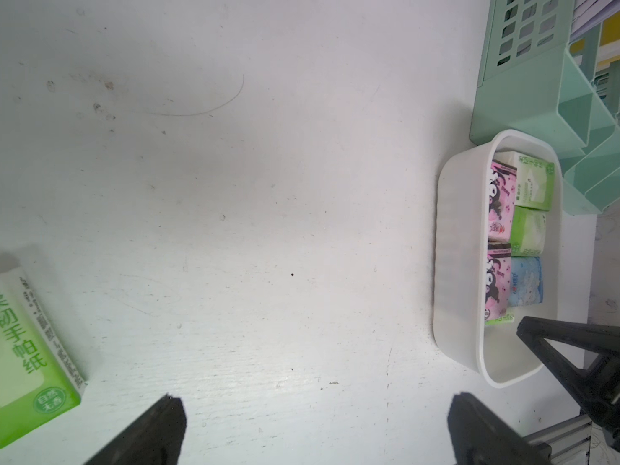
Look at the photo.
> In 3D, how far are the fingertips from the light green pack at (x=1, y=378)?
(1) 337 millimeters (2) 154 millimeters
2
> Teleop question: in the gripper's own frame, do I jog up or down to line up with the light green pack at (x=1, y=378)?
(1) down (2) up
1
